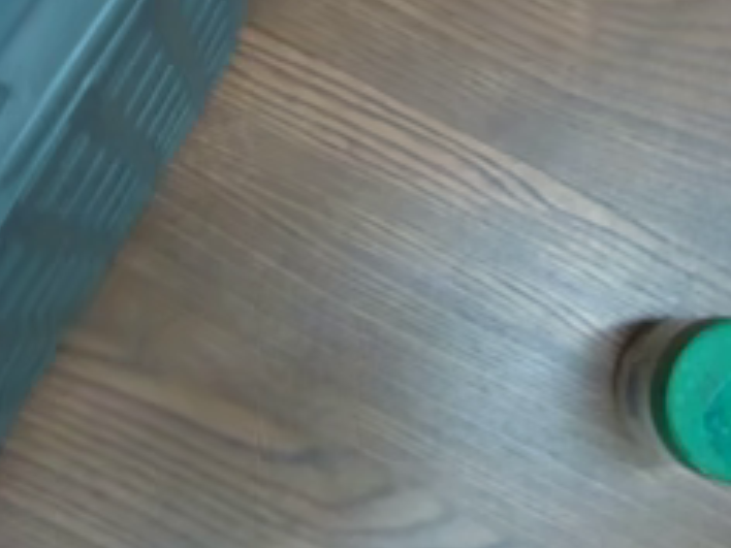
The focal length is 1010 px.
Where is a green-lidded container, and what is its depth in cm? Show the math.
Position in the image: (717, 376)
Edge pixels: (721, 320), (721, 481)
Apparent size = 481 - 320 = 161 px
True size ≈ 6.3 cm
Depth = focal length * true size / apparent size = 1010 * 6.3 / 161 = 39.5 cm
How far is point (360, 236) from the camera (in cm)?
47.3
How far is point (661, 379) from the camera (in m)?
0.403
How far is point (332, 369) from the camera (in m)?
0.466
